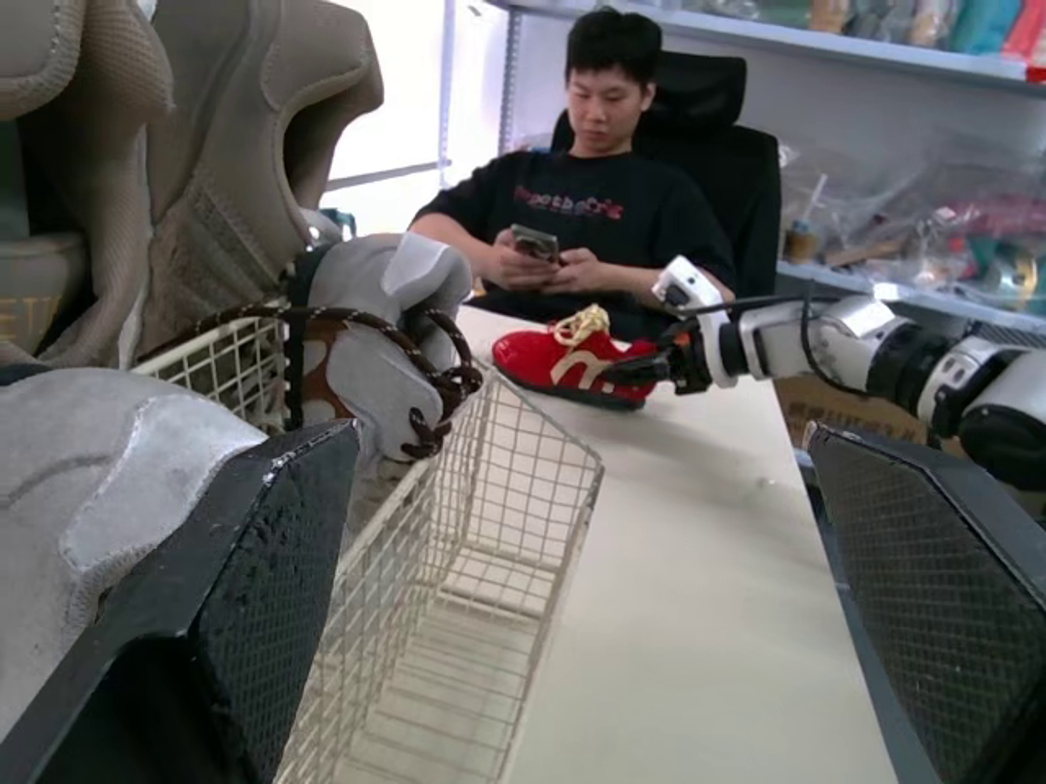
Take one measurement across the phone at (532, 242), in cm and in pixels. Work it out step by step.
Physical size ~ 7.7 cm
Edges: (513, 237), (558, 250)
Size in the image = sqrt((558 - 513)**2 + (250 - 237)**2) = 47 px
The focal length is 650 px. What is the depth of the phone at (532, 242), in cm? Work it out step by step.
Depth = focal length * physical size / size in the image = 650 * 7.7 / 47 = 106.5 cm
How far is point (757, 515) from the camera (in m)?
0.500
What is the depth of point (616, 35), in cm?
116.4
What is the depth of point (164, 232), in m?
0.224
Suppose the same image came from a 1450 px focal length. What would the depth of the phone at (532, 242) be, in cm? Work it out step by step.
Depth = focal length * physical size / size in the image = 1450 * 7.7 / 47 = 237.6 cm
